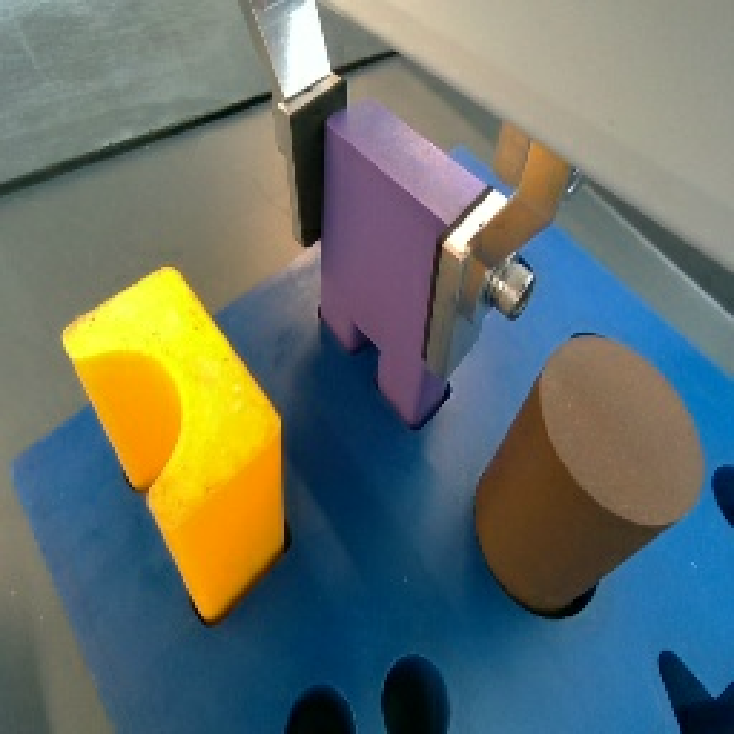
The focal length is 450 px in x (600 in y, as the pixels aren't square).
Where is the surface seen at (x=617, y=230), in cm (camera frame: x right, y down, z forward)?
(17.9, -7.1, 30.6)

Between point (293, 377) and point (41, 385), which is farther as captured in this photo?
point (41, 385)

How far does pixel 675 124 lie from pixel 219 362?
0.09 meters

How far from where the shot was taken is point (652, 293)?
28.3 centimetres

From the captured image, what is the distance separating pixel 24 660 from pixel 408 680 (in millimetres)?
136

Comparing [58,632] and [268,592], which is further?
[58,632]

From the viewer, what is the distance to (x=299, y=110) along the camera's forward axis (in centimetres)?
12.6

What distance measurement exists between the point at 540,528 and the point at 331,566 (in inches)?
2.34

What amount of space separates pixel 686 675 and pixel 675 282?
223 mm

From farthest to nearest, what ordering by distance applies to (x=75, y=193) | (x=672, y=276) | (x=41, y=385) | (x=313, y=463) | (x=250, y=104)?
(x=250, y=104), (x=672, y=276), (x=75, y=193), (x=41, y=385), (x=313, y=463)

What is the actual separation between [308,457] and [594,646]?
0.313 feet

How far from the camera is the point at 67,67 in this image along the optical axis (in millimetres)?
265

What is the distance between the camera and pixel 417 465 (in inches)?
5.98

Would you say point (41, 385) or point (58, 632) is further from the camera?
point (41, 385)

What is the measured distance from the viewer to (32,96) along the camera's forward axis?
25.7 cm

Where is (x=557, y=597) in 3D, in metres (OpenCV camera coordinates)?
(0.056, 0.049, 0.125)

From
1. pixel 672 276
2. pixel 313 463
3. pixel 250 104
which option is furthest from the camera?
pixel 250 104

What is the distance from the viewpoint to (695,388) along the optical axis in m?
0.18

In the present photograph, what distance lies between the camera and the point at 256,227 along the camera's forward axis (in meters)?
0.27

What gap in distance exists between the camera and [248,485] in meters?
0.10

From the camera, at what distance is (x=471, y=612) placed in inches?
5.12

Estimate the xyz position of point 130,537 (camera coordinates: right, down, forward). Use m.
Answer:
(-0.067, 0.038, 0.131)

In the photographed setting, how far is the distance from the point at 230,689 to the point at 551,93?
124mm
